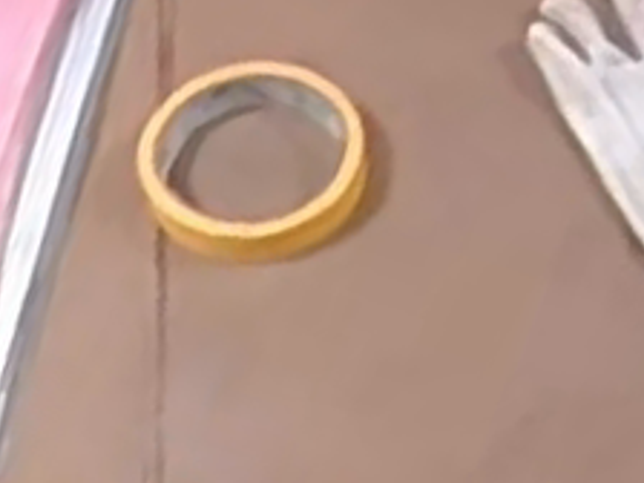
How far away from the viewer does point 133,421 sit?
2.459ft

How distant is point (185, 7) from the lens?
2.840ft

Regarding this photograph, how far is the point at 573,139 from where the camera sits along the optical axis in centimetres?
80.0

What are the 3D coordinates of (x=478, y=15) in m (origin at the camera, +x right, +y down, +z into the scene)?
(0.071, -0.103, 0.848)

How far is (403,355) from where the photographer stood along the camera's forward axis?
0.74m

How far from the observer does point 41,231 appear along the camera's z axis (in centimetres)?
80.7

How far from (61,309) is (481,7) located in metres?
0.23

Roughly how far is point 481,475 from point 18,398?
19.1 centimetres

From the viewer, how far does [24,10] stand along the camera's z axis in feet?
2.86

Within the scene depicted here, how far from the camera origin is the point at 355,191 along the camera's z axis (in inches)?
30.79

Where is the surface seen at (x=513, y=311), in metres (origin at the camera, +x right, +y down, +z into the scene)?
(0.078, 0.029, 0.751)

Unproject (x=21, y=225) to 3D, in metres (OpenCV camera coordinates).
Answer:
(-0.128, -0.007, 0.804)

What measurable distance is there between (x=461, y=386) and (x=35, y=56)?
266 mm

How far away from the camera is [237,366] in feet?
2.49

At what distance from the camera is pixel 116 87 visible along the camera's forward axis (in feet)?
2.82

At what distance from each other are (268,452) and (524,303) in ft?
0.39
